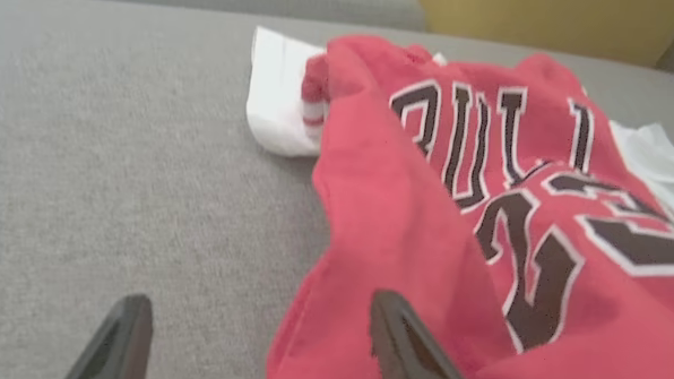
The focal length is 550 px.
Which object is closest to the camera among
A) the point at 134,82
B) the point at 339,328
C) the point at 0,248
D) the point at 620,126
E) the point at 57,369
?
the point at 339,328

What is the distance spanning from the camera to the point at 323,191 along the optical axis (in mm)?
145

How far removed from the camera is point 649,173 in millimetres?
346

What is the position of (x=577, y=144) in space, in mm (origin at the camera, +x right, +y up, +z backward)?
(108, 19, -271)

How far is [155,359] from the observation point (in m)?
0.16

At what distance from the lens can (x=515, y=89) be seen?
27.3 centimetres

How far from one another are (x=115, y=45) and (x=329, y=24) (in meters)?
0.18

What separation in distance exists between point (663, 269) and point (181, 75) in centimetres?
23.6

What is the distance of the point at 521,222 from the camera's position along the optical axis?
0.20 m

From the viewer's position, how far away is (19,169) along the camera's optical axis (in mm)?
206

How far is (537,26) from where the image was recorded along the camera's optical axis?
708 mm

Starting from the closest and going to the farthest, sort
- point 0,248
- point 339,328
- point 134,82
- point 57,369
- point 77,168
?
point 339,328, point 57,369, point 0,248, point 77,168, point 134,82

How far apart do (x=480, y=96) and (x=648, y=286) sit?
12.9 cm

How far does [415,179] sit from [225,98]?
159 millimetres

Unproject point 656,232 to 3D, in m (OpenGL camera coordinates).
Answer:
(0.095, -0.014, -0.178)

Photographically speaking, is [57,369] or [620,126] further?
[620,126]

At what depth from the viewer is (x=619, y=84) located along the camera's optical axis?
0.53 metres

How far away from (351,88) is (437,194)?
76mm

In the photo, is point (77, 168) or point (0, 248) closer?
point (0, 248)

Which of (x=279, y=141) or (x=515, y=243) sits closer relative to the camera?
(x=515, y=243)

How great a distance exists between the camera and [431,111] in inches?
9.87

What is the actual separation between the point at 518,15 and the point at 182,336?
638 mm

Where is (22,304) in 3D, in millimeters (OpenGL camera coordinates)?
(-100, -36, -161)
